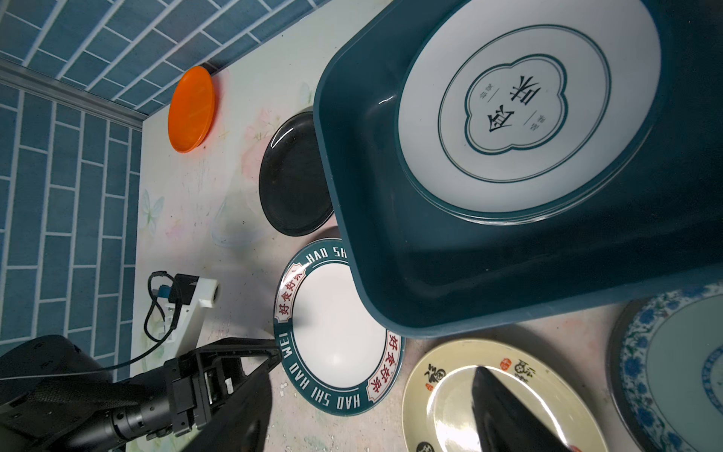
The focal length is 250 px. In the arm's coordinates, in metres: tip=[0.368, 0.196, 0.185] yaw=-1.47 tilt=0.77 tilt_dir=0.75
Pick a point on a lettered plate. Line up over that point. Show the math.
Lettered plate: pixel (342, 353)
Where the gripper would land: (435, 329)
Gap right in the picture ~ -0.129 m
Gap up in the picture ~ -0.052 m
Picture right, in the arm's axes = (cos(yaw), sin(yaw)) = (cos(-1.47), sin(-1.47)) = (0.101, -0.995)
Picture up, in the arm's axes = (-sin(yaw), cos(yaw)) = (0.995, 0.101)
Move = gap right * picture right + gap up * picture up = -0.129 * (0.101, -0.995) + (-0.052) * (0.995, 0.101) = (-0.065, 0.123) m
Target = tip + move = (0.368, 0.196) + (-0.065, 0.123) = (0.303, 0.319) m
Distance to move = sqrt((-0.065)**2 + 0.123**2) = 0.139 m
Lined up to begin with (within 0.02 m)? 0.139 >= 0.02, so no
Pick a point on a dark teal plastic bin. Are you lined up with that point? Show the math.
Dark teal plastic bin: pixel (448, 275)
Where the gripper would land: (435, 329)
Gap right in the picture ~ -0.005 m, after correcting for the viewing angle (in raw pixels, the point is right of the landing spot)
Gap up in the picture ~ 0.034 m
Picture right, in the arm's axes = (cos(yaw), sin(yaw)) = (cos(-1.47), sin(-1.47)) = (0.101, -0.995)
Picture up, in the arm's axes = (-sin(yaw), cos(yaw)) = (0.995, 0.101)
Move = gap right * picture right + gap up * picture up = -0.005 * (0.101, -0.995) + 0.034 * (0.995, 0.101) = (0.033, 0.008) m
Target = tip + move = (0.368, 0.196) + (0.033, 0.008) = (0.401, 0.204) m
Distance to move = sqrt(0.033**2 + 0.008**2) = 0.034 m
Lined up (within 0.02 m)? 0.034 >= 0.02, so no
